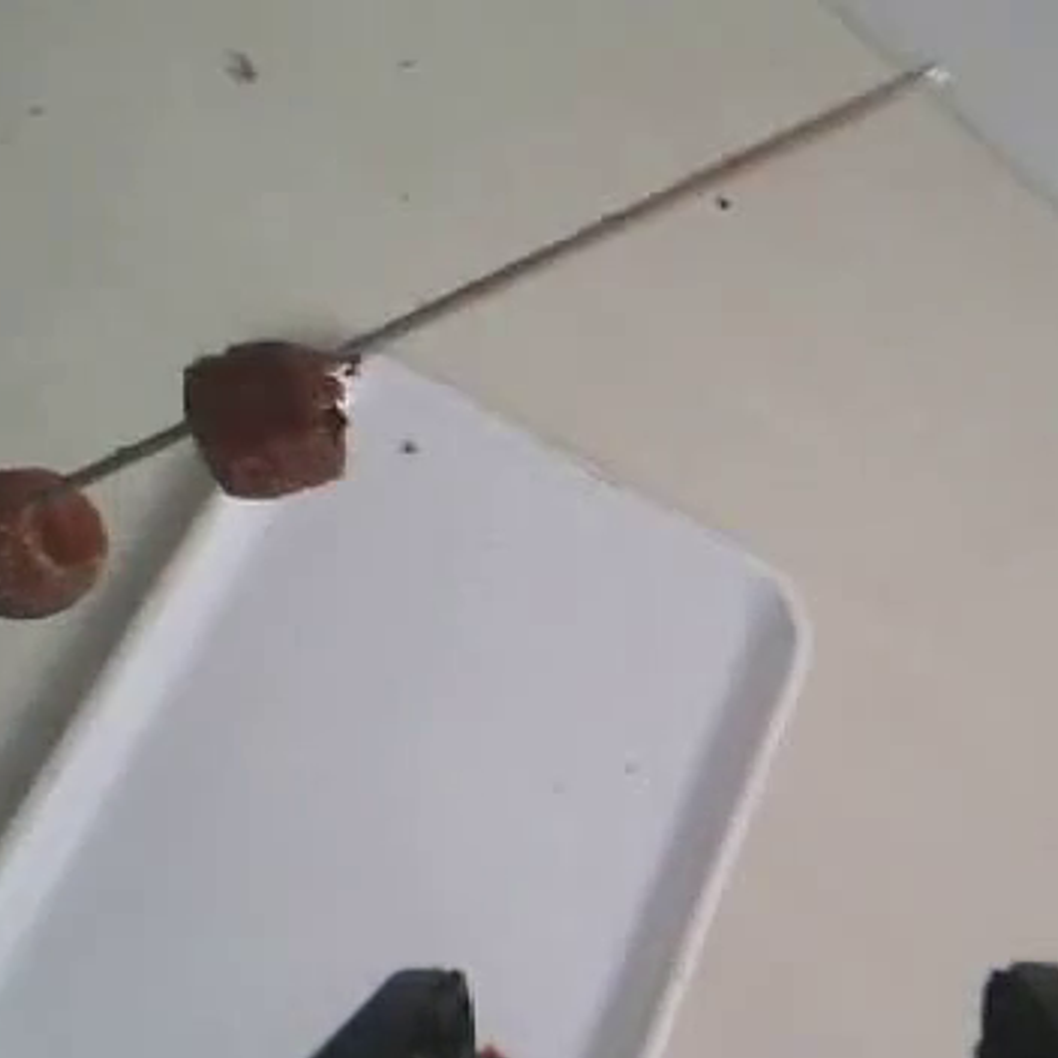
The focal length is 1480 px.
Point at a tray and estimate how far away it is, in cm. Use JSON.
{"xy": [443, 707], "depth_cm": 47.4}
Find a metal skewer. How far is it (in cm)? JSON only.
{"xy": [891, 88], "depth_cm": 60.5}
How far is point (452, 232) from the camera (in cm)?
52.7
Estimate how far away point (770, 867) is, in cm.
49.8
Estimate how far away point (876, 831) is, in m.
0.52
